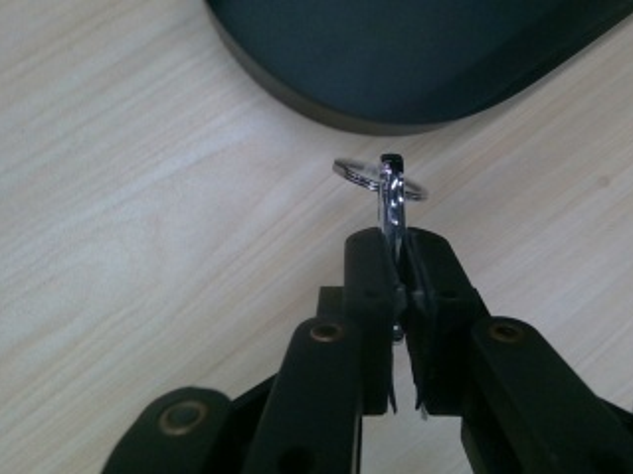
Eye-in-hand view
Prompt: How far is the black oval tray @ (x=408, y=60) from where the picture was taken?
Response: 17.6 centimeters

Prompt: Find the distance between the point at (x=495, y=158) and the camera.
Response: 18.4 centimeters

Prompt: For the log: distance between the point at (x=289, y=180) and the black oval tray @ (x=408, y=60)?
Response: 7.1 centimeters

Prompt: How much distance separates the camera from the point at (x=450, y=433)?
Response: 19.2 centimeters

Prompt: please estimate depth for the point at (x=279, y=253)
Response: 17.9 centimeters

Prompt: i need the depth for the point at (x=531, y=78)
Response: 17.9 centimeters

